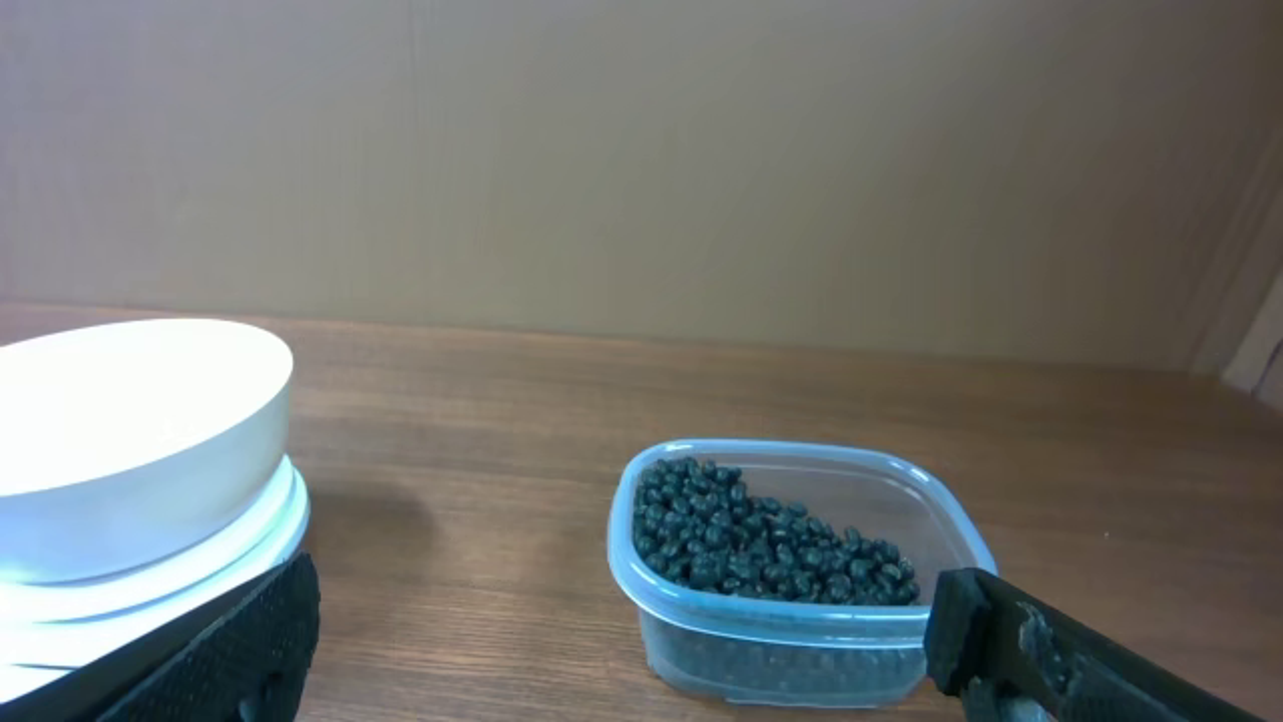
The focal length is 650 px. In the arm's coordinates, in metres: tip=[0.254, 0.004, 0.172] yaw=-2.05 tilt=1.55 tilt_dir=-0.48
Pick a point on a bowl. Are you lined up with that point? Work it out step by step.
Bowl: pixel (145, 402)
Spot straight below the gripper: below the image
Gap right in the image ≈ -0.279 m
Gap up in the image ≈ 0.254 m
Image right, in the arm's axes = (cos(yaw), sin(yaw)) = (cos(-2.05), sin(-2.05)) = (-0.461, -0.887)
Image up, in the arm's axes = (-sin(yaw), cos(yaw)) = (0.887, -0.461)
Move = gap right × image right + gap up × image up = -0.279 × (-0.461, -0.887) + 0.254 × (0.887, -0.461) = (0.354, 0.130) m
Goal = tip + move = (0.254, 0.004) + (0.354, 0.130) = (0.608, 0.134) m
Distance to move = √(0.354² + 0.130²) = 0.377 m
Lined up (within 0.02 m)? 0.377 ≥ 0.02, so no
